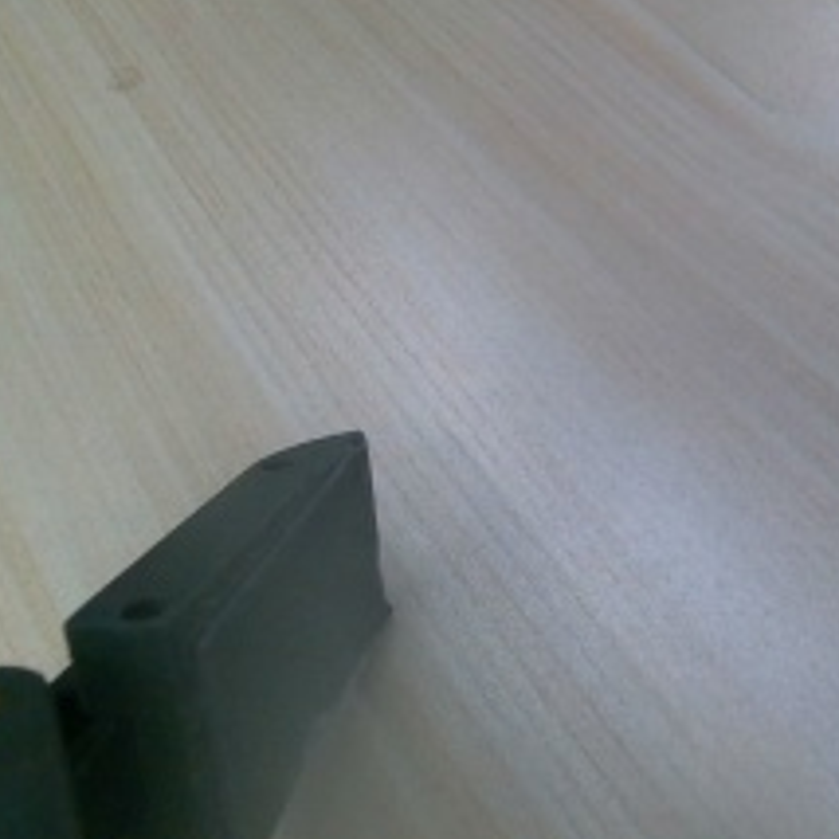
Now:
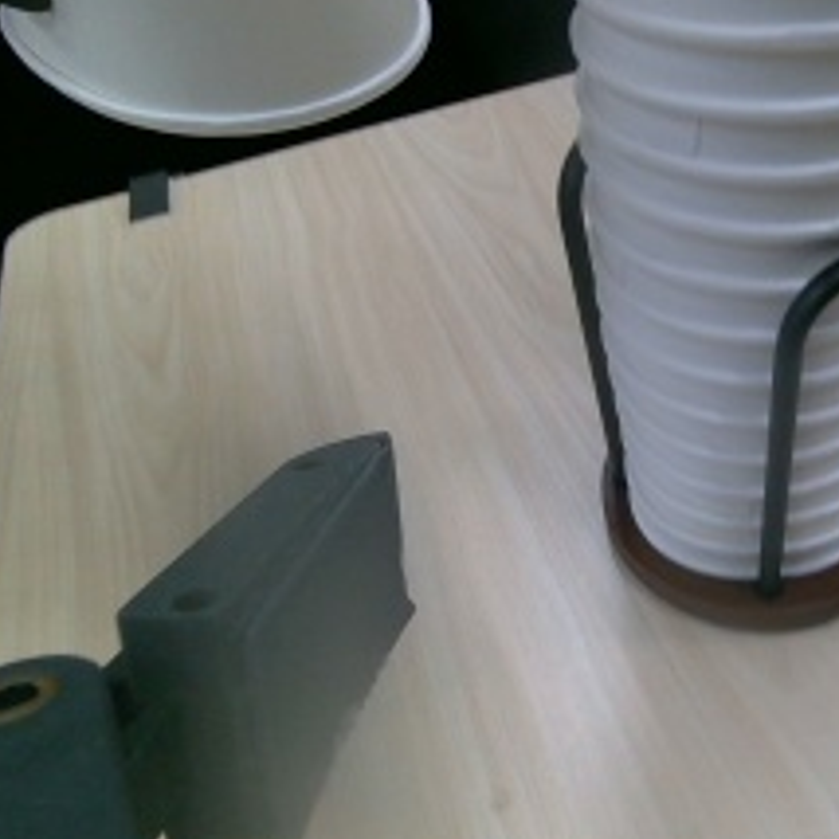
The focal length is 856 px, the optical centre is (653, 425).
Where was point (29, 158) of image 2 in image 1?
out of view
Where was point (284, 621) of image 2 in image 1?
on the gripper
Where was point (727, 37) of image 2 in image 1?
out of view
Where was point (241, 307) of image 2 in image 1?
out of view
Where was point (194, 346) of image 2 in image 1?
out of view
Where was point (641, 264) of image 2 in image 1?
out of view
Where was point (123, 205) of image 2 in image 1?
out of view
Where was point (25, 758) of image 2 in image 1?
on the gripper
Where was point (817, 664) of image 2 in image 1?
out of view
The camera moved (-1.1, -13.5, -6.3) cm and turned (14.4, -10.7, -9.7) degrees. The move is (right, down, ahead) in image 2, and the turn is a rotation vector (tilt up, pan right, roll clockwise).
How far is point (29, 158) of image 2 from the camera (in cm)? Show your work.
Match in image 1: out of view, so can't triangulate
Estimated depth: about 115.3 cm
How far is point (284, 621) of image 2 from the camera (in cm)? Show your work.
Match in image 1: it moves with the camera, so can't triangulate
Estimated depth: about 6.9 cm
